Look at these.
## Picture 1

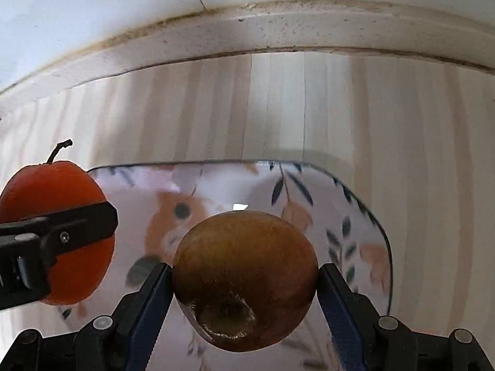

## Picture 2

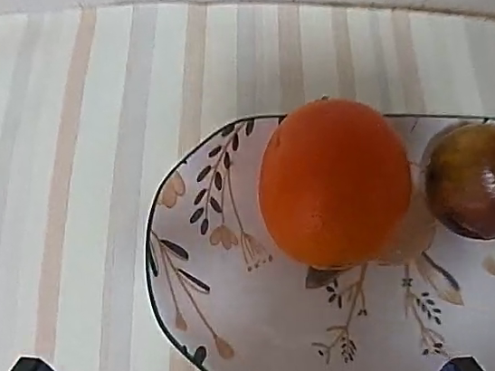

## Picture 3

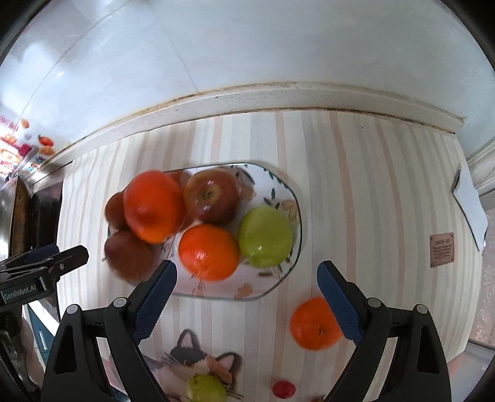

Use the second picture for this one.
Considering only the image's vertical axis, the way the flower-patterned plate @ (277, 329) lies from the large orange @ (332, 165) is down.
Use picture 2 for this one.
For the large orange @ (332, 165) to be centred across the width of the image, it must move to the left.
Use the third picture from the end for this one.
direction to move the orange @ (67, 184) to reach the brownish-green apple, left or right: right
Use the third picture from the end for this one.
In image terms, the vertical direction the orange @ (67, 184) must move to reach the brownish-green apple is down.
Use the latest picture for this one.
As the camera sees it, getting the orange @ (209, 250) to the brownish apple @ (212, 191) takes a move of 0 centimeters to the right, 5 centimeters up and 1 centimeter forward.
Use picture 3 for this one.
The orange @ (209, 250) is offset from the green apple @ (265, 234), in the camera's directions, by 5 centimeters to the left, 1 centimeter down and 0 centimeters forward.
